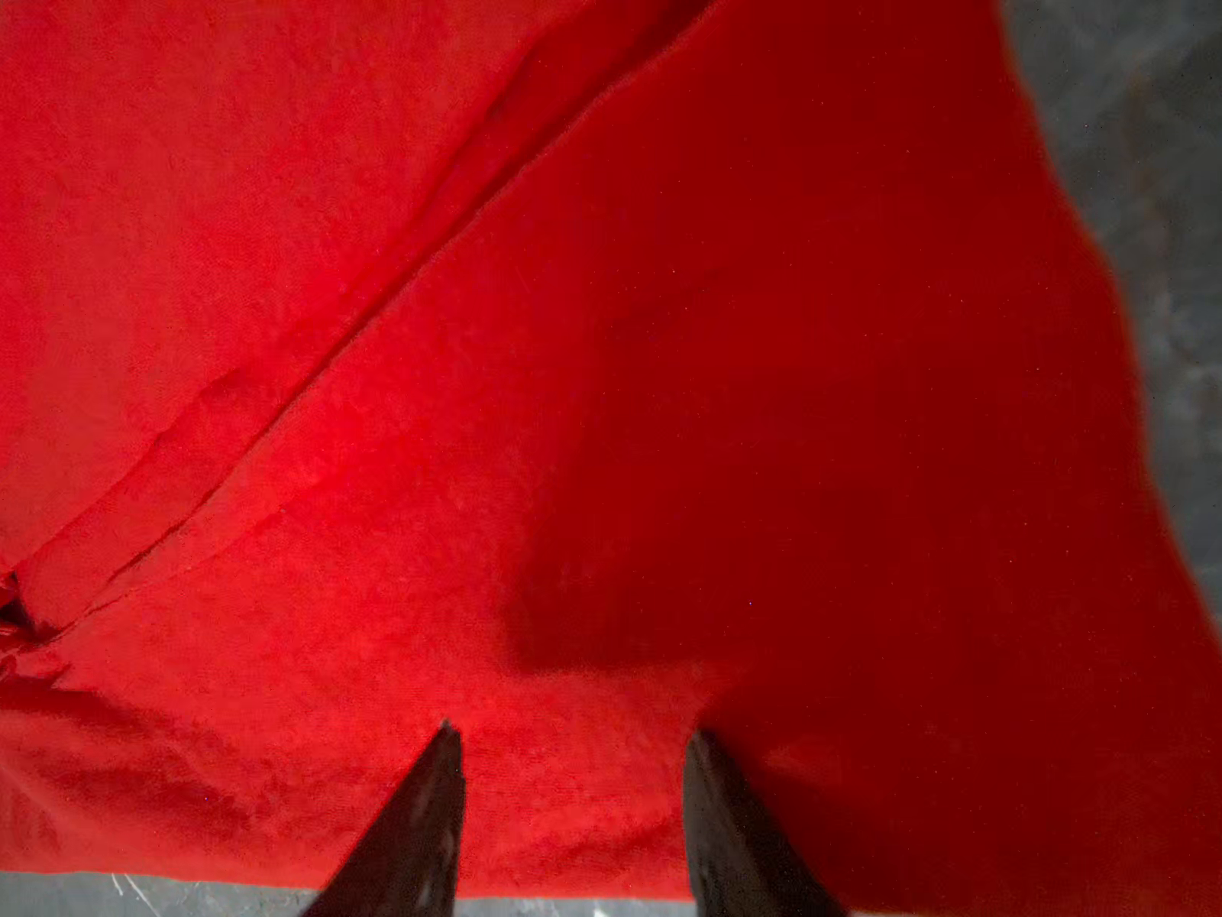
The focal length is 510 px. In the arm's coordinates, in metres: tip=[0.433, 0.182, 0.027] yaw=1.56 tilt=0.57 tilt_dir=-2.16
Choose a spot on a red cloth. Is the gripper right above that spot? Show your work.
Red cloth: pixel (538, 371)
Where the gripper would land: (588, 727)
Error right in the image ≈ -0.011 m
Error up in the image ≈ 0.065 m
Image right, in the arm's axes = (cos(yaw), sin(yaw)) = (cos(1.56), sin(1.56)) = (0.011, 1.000)
Image up, in the arm's axes = (-sin(yaw), cos(yaw)) = (-1.000, 0.011)
Move = error right × image right + error up × image up = -0.011 × (0.011, 1.000) + 0.065 × (-1.000, 0.011) = (-0.065, -0.010) m
Target = tip + move = (0.433, 0.182) + (-0.065, -0.010) = (0.368, 0.172) m
Length of the move = √((-0.065)² + (-0.010)²) = 0.066 m
Lined up (within 0.02 m)? 0.066 ≥ 0.02, so no
